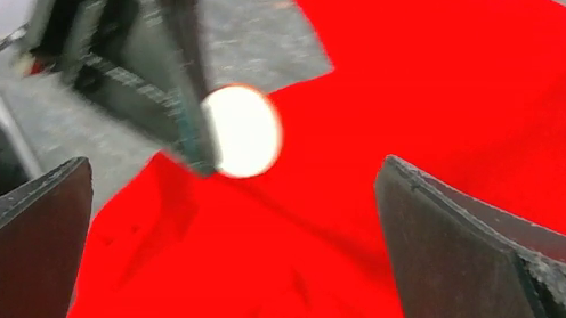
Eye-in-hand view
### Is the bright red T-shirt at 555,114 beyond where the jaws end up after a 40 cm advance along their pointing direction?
Nope

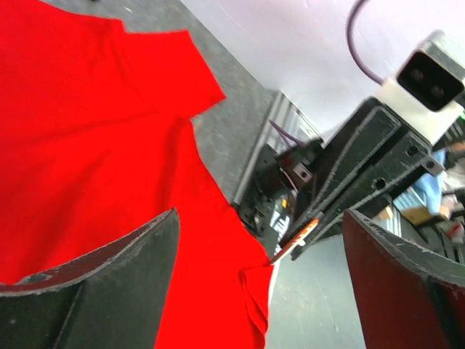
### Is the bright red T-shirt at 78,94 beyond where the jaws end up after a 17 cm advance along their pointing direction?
Yep

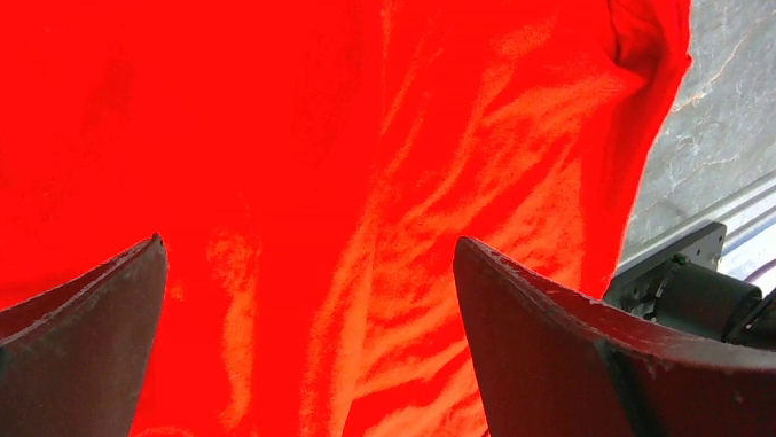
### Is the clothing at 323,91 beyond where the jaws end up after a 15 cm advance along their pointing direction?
Nope

